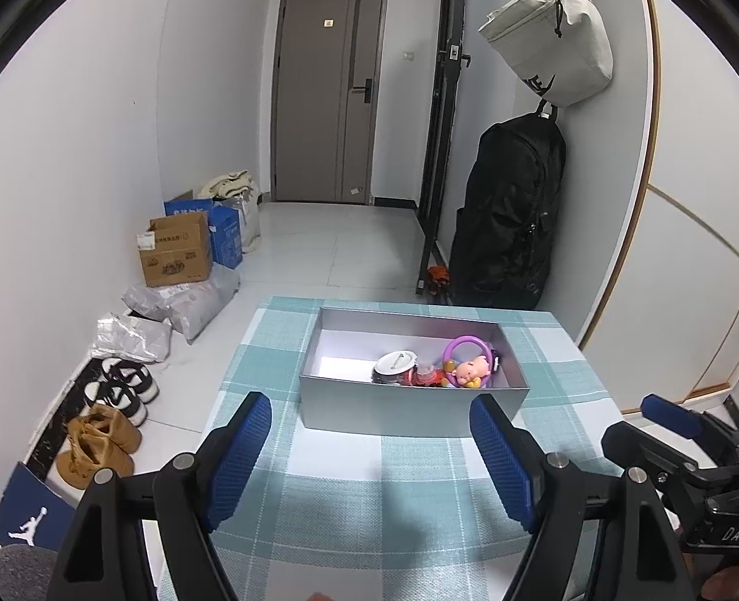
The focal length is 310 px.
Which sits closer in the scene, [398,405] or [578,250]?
[398,405]

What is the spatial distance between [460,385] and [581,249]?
391mm

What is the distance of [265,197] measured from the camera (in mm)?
2447

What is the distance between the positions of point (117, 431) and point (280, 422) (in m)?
0.608

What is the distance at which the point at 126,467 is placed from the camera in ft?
1.537

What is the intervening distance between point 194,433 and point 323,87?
7.948 feet

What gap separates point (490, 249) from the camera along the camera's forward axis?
0.562 m

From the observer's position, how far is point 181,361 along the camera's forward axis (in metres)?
0.842

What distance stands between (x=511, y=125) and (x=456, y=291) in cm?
39.7

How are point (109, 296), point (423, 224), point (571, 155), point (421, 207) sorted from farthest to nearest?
point (421, 207), point (423, 224), point (109, 296), point (571, 155)

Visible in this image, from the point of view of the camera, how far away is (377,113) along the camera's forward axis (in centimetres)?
210.5

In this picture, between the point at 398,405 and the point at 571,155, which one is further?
the point at 571,155

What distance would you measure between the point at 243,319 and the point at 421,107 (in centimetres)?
207.4

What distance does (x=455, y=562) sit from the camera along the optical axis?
0.145 m

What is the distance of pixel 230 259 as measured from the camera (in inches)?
51.84

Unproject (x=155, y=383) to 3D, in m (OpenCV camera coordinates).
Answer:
(-0.625, 0.230, 0.718)

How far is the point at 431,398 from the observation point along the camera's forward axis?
0.217 meters

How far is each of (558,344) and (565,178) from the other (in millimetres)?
356

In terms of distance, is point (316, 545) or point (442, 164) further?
point (442, 164)

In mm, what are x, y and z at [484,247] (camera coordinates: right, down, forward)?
(226, -105, 572)

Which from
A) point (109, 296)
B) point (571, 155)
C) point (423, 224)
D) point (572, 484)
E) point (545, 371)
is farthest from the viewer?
point (423, 224)

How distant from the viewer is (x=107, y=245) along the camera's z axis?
2.491ft

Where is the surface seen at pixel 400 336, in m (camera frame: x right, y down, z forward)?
(0.031, 0.035, 0.306)
